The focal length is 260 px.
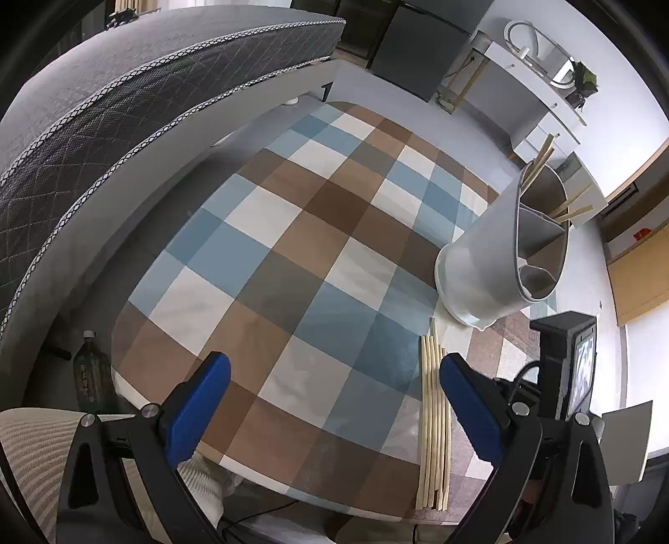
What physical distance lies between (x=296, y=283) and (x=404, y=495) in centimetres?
24.4

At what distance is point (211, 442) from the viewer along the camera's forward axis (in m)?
0.170

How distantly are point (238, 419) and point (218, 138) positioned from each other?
68.2 centimetres

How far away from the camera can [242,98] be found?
0.531 metres

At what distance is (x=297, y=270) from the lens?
25.2cm

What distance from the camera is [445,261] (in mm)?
270

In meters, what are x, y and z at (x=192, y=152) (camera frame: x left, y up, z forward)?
(0.355, 0.333, 0.513)

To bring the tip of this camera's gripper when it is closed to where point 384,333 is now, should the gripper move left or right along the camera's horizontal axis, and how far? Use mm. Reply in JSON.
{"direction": "right", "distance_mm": 50}

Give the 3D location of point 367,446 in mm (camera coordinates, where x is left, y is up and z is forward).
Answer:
(-31, -148, 203)

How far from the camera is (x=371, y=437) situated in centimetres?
20.8

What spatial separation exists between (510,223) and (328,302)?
18.2cm

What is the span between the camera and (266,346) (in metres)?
0.217

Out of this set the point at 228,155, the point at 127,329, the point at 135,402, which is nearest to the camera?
the point at 135,402

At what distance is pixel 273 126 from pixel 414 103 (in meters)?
1.037

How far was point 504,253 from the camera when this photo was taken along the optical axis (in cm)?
18.5

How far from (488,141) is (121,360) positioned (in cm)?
213.6

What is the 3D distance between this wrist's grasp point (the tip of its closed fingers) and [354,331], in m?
0.116

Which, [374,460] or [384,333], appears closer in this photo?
[374,460]

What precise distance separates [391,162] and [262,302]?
290 millimetres

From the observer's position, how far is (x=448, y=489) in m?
0.196

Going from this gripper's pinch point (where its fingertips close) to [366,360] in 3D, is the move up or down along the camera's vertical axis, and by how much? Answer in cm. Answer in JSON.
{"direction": "down", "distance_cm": 3.6}

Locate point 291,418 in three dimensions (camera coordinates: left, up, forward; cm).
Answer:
(3.6, -11.4, 19.8)

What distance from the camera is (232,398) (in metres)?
0.191

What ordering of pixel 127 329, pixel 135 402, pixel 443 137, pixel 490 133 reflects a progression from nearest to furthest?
pixel 135 402 → pixel 127 329 → pixel 443 137 → pixel 490 133

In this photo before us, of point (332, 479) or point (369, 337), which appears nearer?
point (332, 479)

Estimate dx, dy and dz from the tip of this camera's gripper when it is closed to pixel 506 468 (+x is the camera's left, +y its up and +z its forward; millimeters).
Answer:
(-44, -12, -88)

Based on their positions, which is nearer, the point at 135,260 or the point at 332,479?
the point at 332,479
